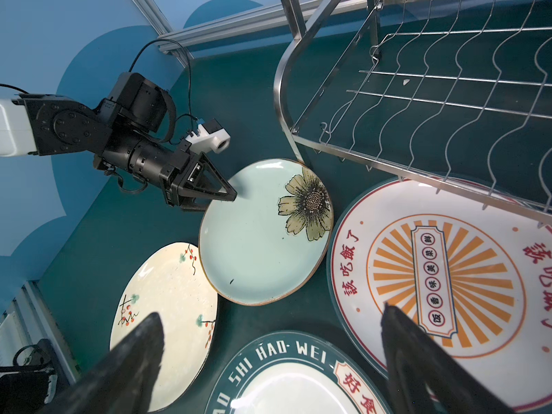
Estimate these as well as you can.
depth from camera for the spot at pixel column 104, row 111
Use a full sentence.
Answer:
The spot at pixel column 104, row 111 is at a depth of 280 mm.
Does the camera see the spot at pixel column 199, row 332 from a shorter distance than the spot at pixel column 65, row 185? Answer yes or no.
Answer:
Yes
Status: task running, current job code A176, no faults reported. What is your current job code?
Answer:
A176
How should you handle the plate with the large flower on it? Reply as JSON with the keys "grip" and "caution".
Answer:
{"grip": "Hold it gently but securely by the rim", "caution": "Move slowly and avoid knocking it against the wire rack or the other plates, as it may chip"}
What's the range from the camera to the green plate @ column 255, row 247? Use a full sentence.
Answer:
The distance from the camera to the green plate @ column 255, row 247 is 333 mm.
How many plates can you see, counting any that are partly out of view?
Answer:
Four plates
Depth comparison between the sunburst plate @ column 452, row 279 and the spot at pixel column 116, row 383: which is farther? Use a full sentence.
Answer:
When the sunburst plate @ column 452, row 279 and the spot at pixel column 116, row 383 are compared by camera distance, the farther is the sunburst plate @ column 452, row 279.
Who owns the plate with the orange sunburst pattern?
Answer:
Can't tell from the photo
